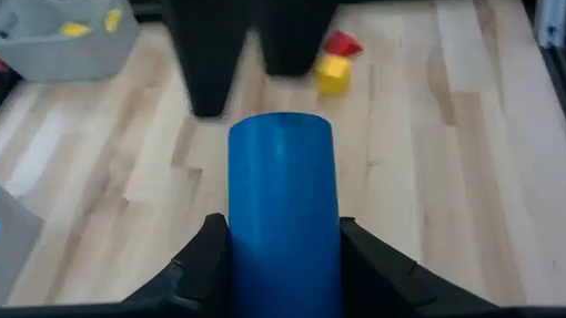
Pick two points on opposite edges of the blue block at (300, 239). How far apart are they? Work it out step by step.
Actual span ~ 2.5 cm
Edge pixels: (231, 241), (340, 239)
Apparent span = sqrt((340 - 231)**2 + (241 - 239)**2) = 109 px
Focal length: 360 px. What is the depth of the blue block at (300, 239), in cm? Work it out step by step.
Depth = focal length * actual span / apparent span = 360 * 2.5 / 109 = 8.3 cm
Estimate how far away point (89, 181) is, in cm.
43.1
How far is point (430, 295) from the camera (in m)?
0.062
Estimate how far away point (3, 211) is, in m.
0.357
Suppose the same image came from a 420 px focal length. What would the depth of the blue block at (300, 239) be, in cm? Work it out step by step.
Depth = focal length * actual span / apparent span = 420 * 2.5 / 109 = 9.6 cm
